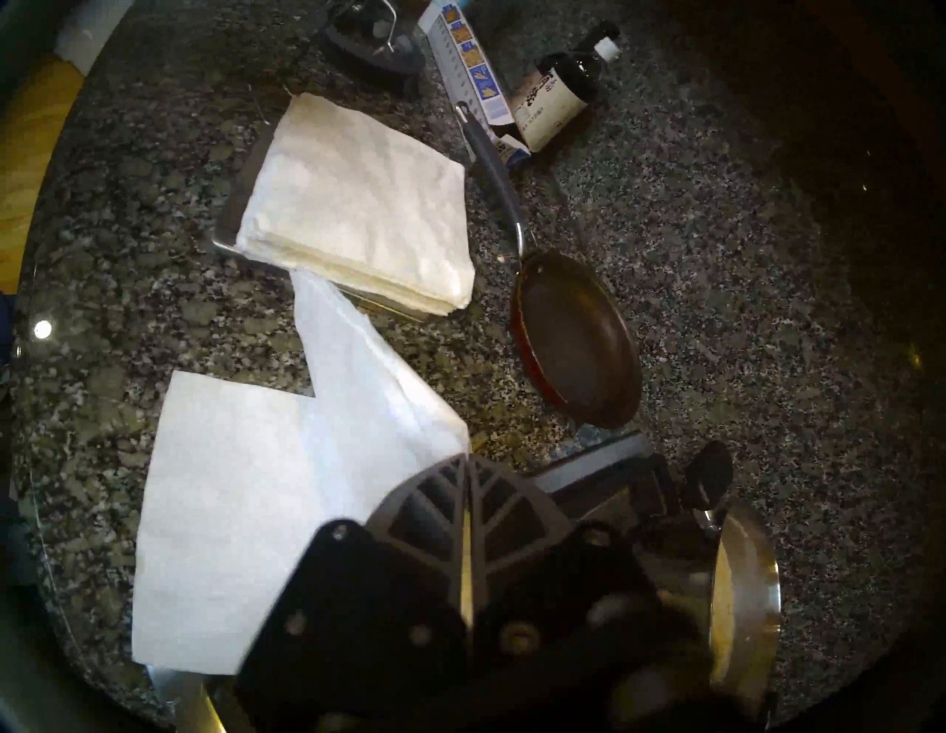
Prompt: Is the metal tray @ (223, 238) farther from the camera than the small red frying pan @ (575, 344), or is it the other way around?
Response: the small red frying pan

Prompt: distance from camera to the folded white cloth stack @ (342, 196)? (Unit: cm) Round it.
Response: approximately 25 centimeters

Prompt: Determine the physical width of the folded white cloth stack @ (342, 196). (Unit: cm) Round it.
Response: approximately 17 centimeters

